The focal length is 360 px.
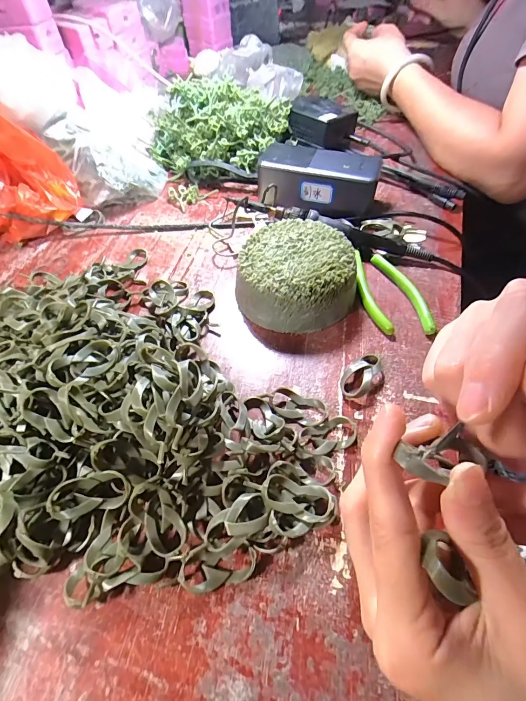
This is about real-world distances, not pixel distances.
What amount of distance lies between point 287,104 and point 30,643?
54.8cm

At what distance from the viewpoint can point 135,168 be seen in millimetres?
424

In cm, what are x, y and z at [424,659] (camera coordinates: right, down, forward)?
(5.0, 9.6, 11.3)

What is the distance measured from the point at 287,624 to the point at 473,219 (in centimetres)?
55.3

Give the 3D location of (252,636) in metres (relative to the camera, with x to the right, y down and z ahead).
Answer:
(-0.006, 0.155, 0.196)

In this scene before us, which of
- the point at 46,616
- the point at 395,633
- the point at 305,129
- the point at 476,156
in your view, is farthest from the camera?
the point at 305,129

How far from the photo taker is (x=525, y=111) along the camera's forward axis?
364 millimetres

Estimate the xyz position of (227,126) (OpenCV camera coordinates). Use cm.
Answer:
(-4.2, -26.6, 43.0)

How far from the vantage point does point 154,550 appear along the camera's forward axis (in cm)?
20.9

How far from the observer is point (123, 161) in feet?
1.373

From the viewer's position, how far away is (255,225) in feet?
1.317

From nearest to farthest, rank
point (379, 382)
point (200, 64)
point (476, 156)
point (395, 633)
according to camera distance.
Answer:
point (395, 633) → point (379, 382) → point (476, 156) → point (200, 64)

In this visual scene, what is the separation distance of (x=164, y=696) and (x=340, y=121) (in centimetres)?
54.5

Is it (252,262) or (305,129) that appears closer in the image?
(252,262)

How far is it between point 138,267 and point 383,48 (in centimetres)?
43.1

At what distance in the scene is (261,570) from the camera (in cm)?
21.5

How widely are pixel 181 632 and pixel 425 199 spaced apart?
0.469 meters

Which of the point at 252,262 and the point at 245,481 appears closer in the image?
the point at 245,481

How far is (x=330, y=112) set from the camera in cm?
44.5

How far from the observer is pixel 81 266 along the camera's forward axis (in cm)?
37.5

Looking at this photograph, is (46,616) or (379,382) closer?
(46,616)

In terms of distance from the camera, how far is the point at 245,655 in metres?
0.192

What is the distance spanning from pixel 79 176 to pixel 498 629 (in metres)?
0.497
